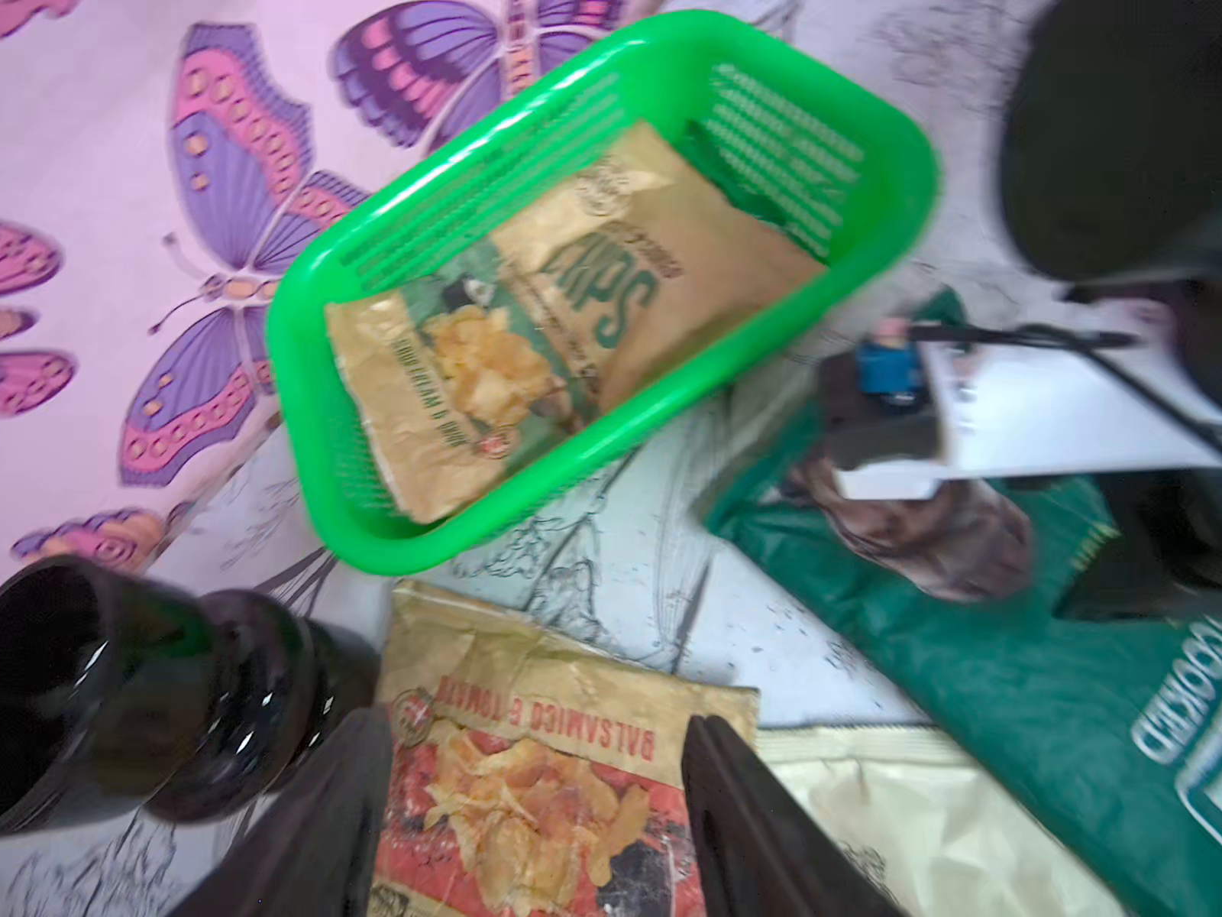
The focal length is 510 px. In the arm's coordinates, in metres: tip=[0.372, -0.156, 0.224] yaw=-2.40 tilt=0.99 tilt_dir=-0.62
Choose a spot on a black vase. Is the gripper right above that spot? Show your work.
Black vase: pixel (116, 695)
Spot straight below the gripper: (659, 740)
Error right in the image: about -0.167 m
Error up in the image: about 0.013 m
Image right, in the arm's axes = (cos(yaw), sin(yaw)) = (cos(-2.40), sin(-2.40)) = (-0.737, -0.675)
Image up, in the arm's axes = (-sin(yaw), cos(yaw)) = (0.675, -0.737)
Move = error right * image right + error up * image up = -0.167 * (-0.737, -0.675) + 0.013 * (0.675, -0.737) = (0.132, 0.103) m
Goal = tip + move = (0.372, -0.156) + (0.132, 0.103) = (0.504, -0.053) m
Length of the move = sqrt(0.132^2 + 0.103^2) = 0.167 m
Lined up (within 0.02 m)? 0.167 >= 0.02, so no
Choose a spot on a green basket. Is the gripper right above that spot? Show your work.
Green basket: pixel (819, 147)
Spot straight below the gripper: (659, 740)
Error right in the image: about 0.129 m
Error up in the image: about 0.278 m
Image right, in the arm's axes = (cos(yaw), sin(yaw)) = (cos(-2.40), sin(-2.40)) = (-0.737, -0.675)
Image up, in the arm's axes = (-sin(yaw), cos(yaw)) = (0.675, -0.737)
Move = error right * image right + error up * image up = 0.129 * (-0.737, -0.675) + 0.278 * (0.675, -0.737) = (0.093, -0.292) m
Goal = tip + move = (0.372, -0.156) + (0.093, -0.292) = (0.465, -0.448) m
Length of the move = sqrt(0.093^2 + (-0.292)^2) = 0.306 m
Lined up (within 0.02 m)? 0.306 >= 0.02, so no
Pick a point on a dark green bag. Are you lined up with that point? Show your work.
Dark green bag: pixel (1129, 724)
Spot straight below the gripper: (659, 740)
Error right in the image: about 0.180 m
Error up in the image: about 0.004 m
Image right, in the arm's axes = (cos(yaw), sin(yaw)) = (cos(-2.40), sin(-2.40)) = (-0.737, -0.675)
Image up, in the arm's axes = (-sin(yaw), cos(yaw)) = (0.675, -0.737)
Move = error right * image right + error up * image up = 0.180 * (-0.737, -0.675) + 0.004 * (0.675, -0.737) = (-0.130, -0.124) m
Goal = tip + move = (0.372, -0.156) + (-0.130, -0.124) = (0.242, -0.280) m
Length of the move = sqrt((-0.130)^2 + (-0.124)^2) = 0.180 m
Lined up (within 0.02 m)? 0.180 >= 0.02, so no
